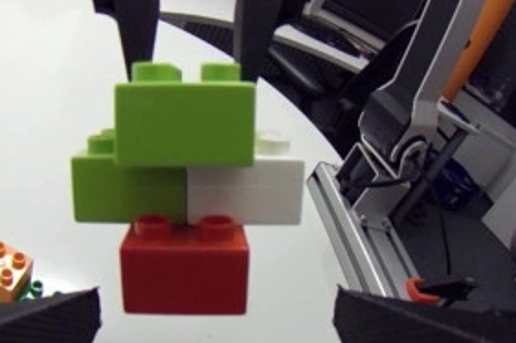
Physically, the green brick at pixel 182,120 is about 1.3 inches in length.
